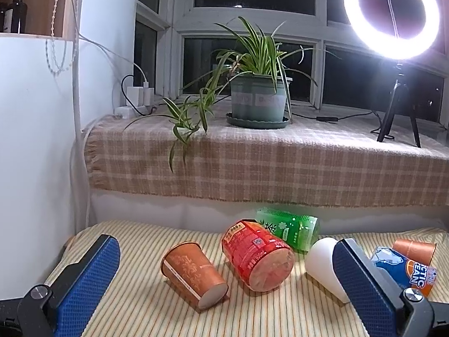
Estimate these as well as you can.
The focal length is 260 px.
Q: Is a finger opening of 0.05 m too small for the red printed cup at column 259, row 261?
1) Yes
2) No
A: 1
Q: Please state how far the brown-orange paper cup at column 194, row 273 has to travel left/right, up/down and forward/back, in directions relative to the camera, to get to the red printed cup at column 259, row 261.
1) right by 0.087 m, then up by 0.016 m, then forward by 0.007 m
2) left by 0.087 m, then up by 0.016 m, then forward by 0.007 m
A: 1
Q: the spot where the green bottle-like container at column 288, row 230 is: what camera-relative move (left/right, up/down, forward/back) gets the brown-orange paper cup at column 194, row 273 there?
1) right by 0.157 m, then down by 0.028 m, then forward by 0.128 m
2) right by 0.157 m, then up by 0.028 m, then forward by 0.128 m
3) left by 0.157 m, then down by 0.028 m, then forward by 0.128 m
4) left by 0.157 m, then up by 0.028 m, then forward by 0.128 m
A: 2
